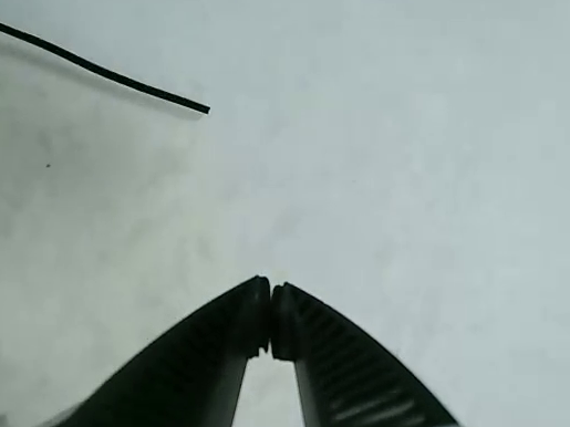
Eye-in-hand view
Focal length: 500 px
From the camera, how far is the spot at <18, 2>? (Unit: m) 0.238 metres.
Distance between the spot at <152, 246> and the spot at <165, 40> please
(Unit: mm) 101 millimetres.
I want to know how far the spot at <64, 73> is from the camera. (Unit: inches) 9.4 inches.
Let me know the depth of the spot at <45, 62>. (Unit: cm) 23.8 centimetres.
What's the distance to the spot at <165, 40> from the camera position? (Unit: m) 0.249 metres.
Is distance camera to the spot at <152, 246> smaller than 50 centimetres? Yes.
